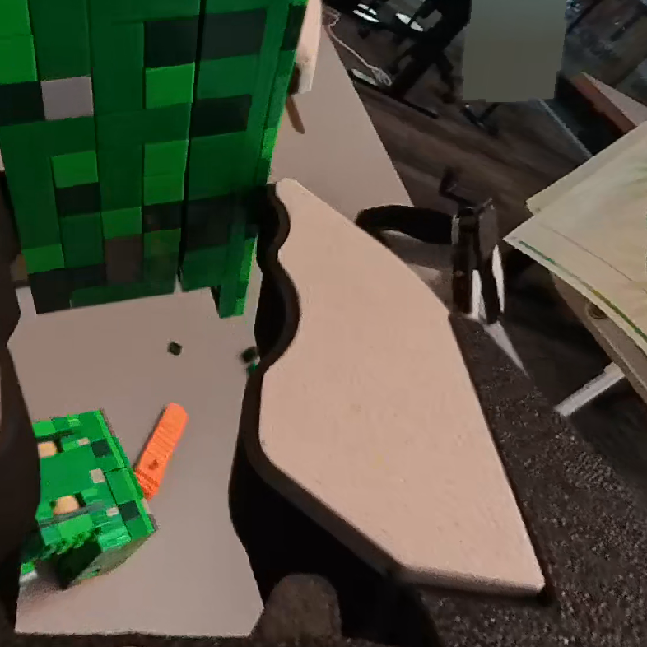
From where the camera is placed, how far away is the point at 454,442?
0.08 metres

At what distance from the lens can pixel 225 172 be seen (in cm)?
11.6

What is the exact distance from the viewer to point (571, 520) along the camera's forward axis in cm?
7.8

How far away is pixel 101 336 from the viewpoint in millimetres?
425

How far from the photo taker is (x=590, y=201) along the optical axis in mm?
488

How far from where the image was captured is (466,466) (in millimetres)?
81

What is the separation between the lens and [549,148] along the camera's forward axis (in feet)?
15.10
